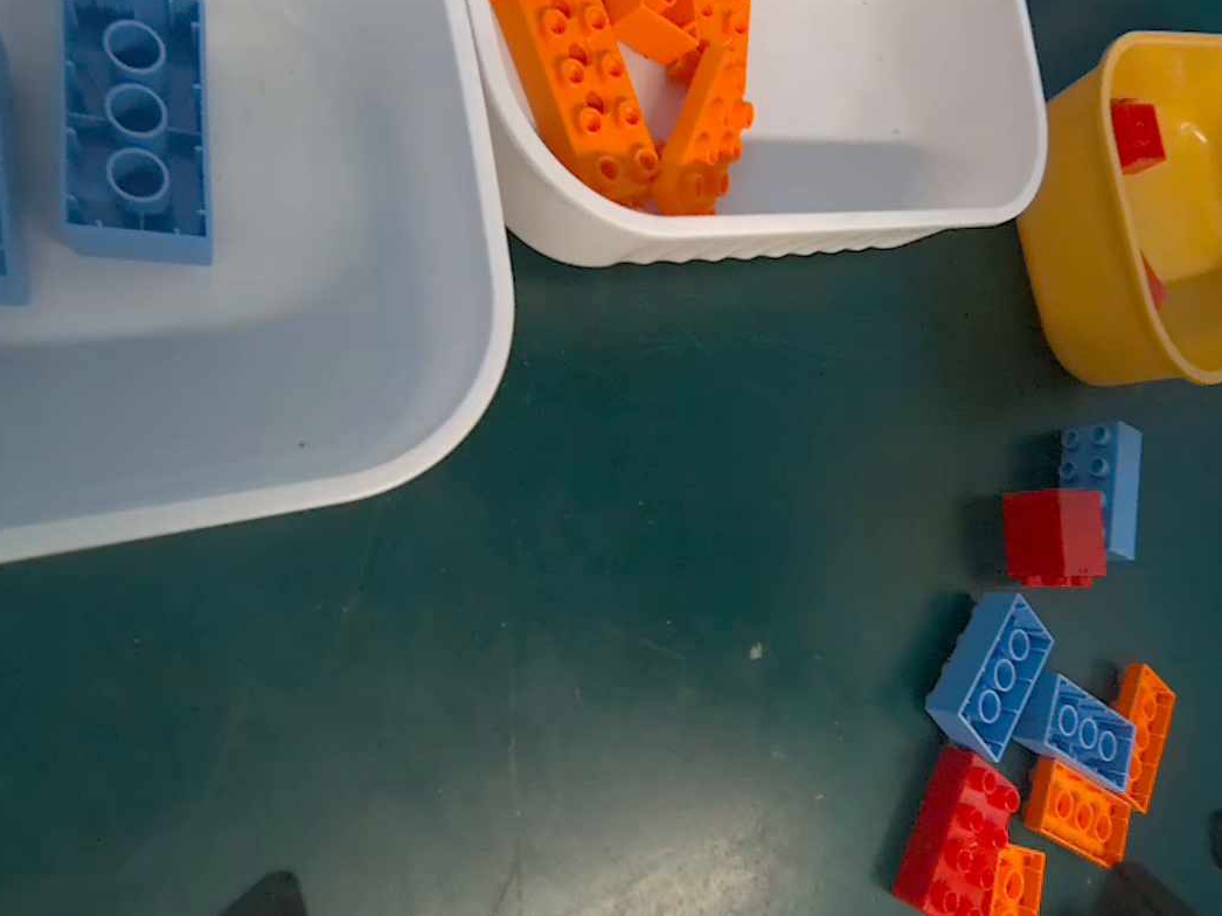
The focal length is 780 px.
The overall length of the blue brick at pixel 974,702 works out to seven centimetres.
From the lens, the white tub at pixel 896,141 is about thirty-seven centimetres away.
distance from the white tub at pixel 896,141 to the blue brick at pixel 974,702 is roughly twenty-four centimetres
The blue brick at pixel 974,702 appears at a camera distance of thirty-three centimetres.
